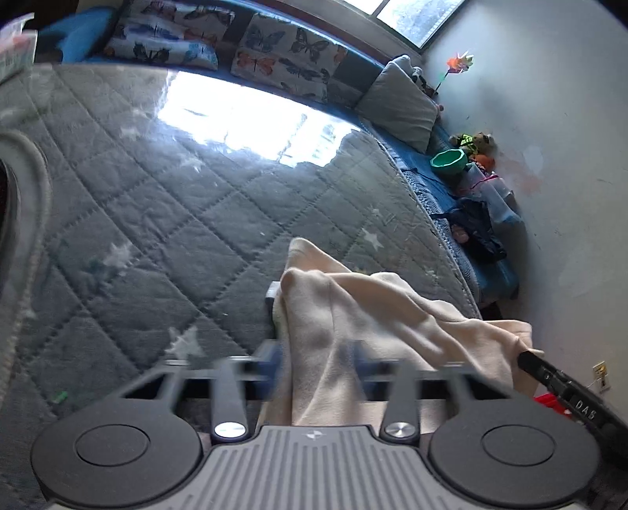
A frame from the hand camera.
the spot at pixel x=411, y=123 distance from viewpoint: 1.8 metres.
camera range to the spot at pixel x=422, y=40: 2.1 metres.
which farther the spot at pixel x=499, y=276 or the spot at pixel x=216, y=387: The spot at pixel x=499, y=276.
